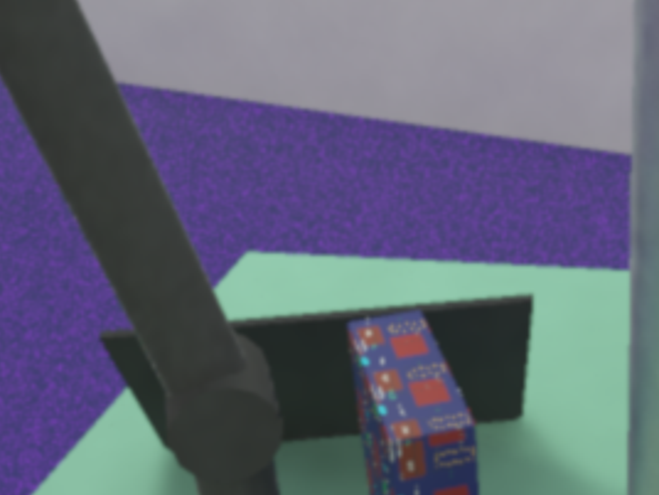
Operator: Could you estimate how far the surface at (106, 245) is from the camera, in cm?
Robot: Around 71.3 cm
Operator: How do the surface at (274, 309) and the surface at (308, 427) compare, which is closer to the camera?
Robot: The surface at (308, 427)
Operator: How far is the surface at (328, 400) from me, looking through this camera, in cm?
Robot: Around 102.3 cm
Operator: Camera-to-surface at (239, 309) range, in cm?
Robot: Around 136.0 cm
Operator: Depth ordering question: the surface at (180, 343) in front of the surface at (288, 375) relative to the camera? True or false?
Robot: True
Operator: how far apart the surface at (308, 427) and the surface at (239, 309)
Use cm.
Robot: Around 31.9 cm
